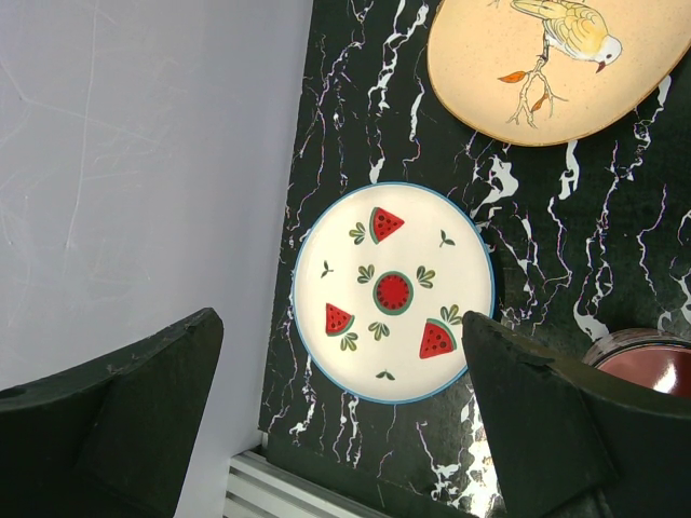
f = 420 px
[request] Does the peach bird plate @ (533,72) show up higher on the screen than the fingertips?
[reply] Yes.
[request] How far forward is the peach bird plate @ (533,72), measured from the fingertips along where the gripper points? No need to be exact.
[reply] Around 269 mm forward.
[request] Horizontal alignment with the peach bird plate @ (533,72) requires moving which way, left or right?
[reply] Should be right.
